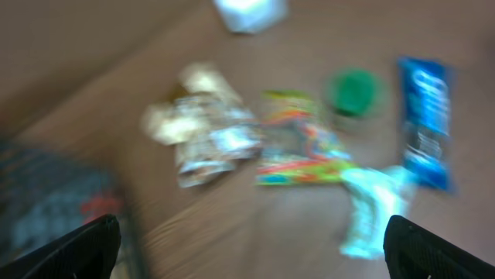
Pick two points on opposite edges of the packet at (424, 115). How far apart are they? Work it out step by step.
Real size ≈ 18.4 cm
Opposite edges: (424, 60), (426, 185)
Size in the image = √((426 − 424)² + (185 − 60)²) = 125 px
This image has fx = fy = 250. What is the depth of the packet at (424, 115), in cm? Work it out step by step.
Distance from the camera = focal length × real size / size in the image = 250 × 18.4 / 125 = 36.8 cm
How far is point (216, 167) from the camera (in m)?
0.42
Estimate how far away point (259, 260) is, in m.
0.39
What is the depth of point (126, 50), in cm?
56.7
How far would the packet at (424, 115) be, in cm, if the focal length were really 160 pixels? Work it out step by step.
Distance from the camera = focal length × real size / size in the image = 160 × 18.4 / 125 = 23.6 cm
